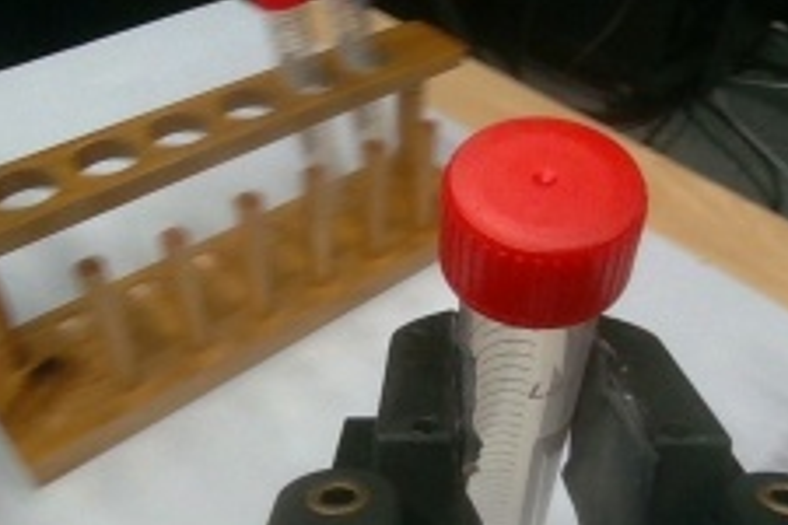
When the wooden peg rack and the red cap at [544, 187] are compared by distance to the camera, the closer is the red cap.
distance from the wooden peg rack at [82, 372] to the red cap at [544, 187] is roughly twenty-seven centimetres
